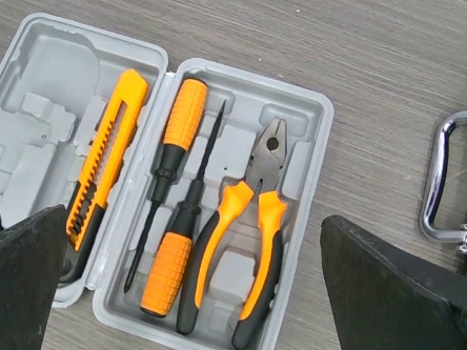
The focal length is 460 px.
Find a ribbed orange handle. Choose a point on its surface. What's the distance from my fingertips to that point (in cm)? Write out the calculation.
Where the fingertips would meet: at (191, 222), depth ≈ 14.9 cm
Ribbed orange handle: at (186, 114), depth ≈ 32.9 cm
Forward = object depth − fingertip depth = 32.9 − 14.9 = 18.0 cm
Right of the fingertips ≈ -0.7 cm
Down from the fingertips ≈ -5.8 cm
Straight-line distance = √(forward² + right² + down²) = √(18.0² + (-0.7)² + (-5.8)²) = 18.9 cm
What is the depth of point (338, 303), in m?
0.13
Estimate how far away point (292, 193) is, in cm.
31.8
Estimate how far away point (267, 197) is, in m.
0.31
